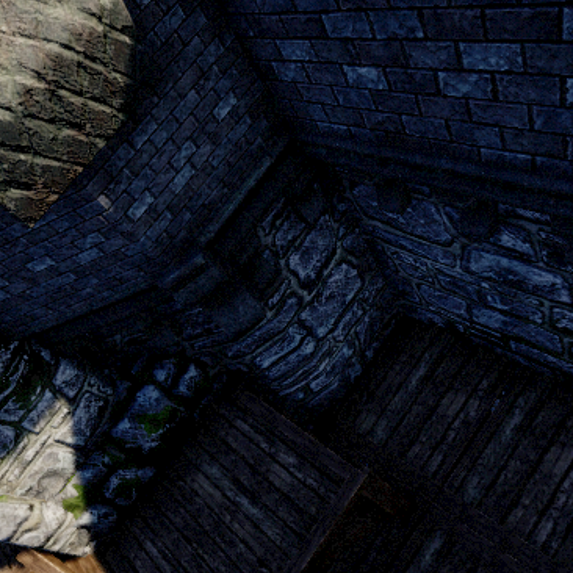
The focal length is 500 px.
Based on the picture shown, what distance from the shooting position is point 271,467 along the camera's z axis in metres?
5.65

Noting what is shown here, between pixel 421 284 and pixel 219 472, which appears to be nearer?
pixel 219 472

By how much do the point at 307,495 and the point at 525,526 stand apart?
2.88 meters

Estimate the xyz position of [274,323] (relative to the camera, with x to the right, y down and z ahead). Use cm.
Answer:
(-15, 50, 635)

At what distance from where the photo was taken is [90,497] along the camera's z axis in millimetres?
5921

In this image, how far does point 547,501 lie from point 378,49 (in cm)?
559

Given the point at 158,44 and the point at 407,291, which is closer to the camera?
the point at 158,44

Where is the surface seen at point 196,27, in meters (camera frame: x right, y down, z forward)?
(-0.67, -1.89, 3.96)

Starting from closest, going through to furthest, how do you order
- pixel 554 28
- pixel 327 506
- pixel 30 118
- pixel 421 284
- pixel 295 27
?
pixel 554 28 → pixel 30 118 → pixel 295 27 → pixel 327 506 → pixel 421 284

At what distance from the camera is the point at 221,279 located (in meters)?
4.63

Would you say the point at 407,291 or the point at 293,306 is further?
the point at 407,291

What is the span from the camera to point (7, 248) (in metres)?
4.15

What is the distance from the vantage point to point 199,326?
5975 millimetres

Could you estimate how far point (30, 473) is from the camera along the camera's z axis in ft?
18.1

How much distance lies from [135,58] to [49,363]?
3.53 metres

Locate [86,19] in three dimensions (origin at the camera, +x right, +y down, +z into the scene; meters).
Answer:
(-1.10, -1.45, 2.96)

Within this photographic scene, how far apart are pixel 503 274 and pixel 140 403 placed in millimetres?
4502

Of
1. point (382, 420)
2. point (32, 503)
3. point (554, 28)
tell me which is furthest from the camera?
point (382, 420)

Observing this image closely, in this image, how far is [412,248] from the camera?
6.31 metres

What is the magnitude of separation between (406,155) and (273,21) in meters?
1.34

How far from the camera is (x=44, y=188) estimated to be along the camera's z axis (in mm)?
3235

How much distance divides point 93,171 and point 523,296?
4.51m

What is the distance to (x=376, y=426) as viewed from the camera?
24.6 feet
